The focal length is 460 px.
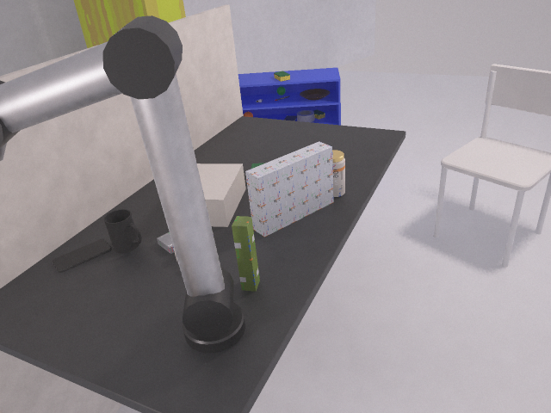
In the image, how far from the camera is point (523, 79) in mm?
2227

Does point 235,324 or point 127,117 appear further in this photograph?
point 127,117

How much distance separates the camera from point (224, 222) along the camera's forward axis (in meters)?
1.389

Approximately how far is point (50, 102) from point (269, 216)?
2.289ft

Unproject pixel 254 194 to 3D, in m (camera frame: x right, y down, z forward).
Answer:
(-0.059, -0.035, 1.283)

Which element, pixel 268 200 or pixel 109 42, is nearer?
pixel 109 42

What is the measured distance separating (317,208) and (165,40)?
0.851 metres

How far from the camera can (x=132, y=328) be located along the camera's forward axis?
1062 millimetres

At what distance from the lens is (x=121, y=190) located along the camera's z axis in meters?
1.580

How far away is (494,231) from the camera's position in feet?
8.280

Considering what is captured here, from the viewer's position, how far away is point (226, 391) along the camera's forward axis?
894 millimetres

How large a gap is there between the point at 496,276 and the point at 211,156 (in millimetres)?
1479

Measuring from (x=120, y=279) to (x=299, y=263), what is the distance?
479mm

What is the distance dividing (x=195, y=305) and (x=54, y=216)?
2.212 feet

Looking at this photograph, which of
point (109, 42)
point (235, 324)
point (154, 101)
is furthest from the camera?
point (235, 324)

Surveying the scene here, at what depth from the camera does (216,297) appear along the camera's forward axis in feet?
3.046

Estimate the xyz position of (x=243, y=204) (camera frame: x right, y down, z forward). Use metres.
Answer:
(-0.106, -0.007, 1.507)

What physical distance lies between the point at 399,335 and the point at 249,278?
1089 millimetres

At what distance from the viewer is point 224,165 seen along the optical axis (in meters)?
1.545

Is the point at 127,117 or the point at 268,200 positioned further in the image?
the point at 127,117

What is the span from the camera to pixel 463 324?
1.973 m

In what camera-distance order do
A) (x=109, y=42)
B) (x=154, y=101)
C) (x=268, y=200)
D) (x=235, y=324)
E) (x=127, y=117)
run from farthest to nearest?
1. (x=127, y=117)
2. (x=268, y=200)
3. (x=235, y=324)
4. (x=154, y=101)
5. (x=109, y=42)

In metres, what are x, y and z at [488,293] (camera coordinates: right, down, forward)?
(0.986, 0.404, 2.120)
